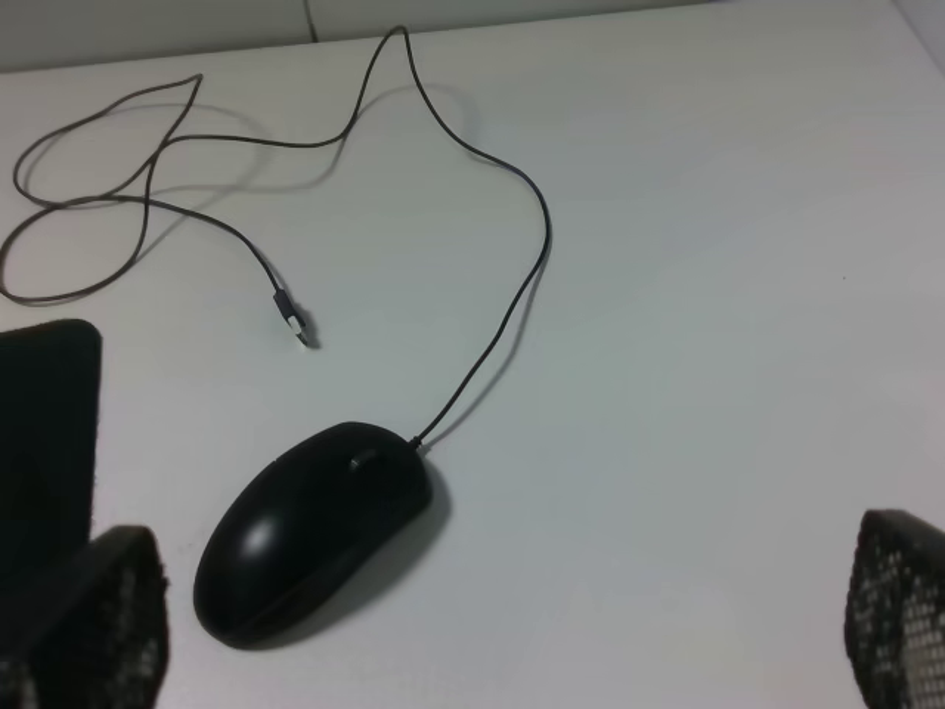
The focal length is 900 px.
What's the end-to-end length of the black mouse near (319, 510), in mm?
110
